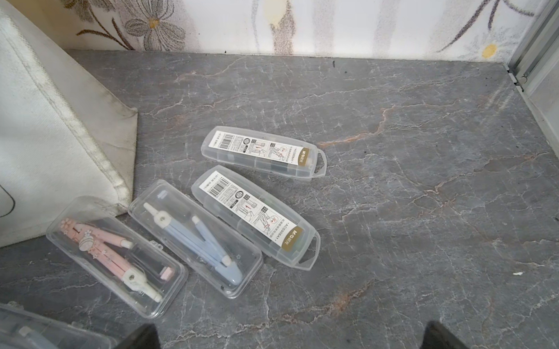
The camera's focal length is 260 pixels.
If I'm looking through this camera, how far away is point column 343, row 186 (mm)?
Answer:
285mm
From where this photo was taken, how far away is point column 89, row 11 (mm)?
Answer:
458mm
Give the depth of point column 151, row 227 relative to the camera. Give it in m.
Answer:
0.255m
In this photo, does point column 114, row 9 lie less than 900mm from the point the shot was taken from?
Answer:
Yes
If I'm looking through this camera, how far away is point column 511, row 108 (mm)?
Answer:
346mm
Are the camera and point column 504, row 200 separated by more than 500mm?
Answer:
No
